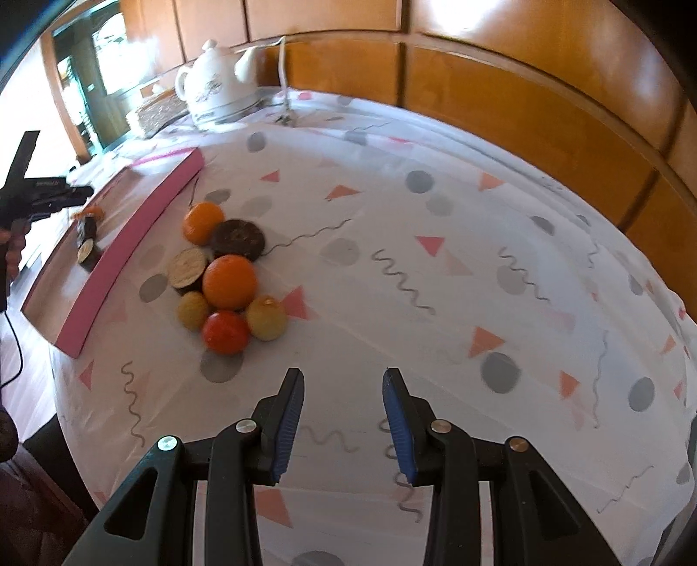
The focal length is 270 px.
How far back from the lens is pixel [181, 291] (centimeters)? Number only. 16.9
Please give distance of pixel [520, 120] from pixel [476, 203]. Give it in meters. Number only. 0.170
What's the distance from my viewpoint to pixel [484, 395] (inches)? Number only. 5.8
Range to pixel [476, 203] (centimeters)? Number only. 23.3
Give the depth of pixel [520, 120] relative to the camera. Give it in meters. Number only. 0.229
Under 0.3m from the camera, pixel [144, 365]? Yes.
